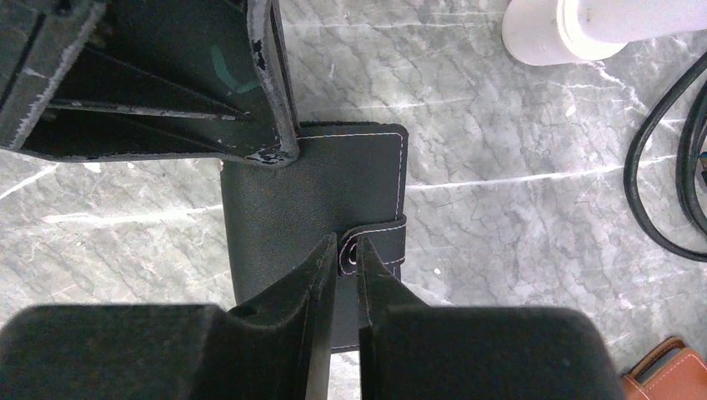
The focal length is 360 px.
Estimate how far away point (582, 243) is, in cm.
21.0
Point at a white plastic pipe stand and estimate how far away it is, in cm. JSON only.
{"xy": [558, 31], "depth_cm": 12.3}
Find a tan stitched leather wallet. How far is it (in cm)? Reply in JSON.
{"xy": [669, 375], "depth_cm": 23.1}
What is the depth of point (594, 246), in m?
0.213
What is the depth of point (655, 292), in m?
0.233
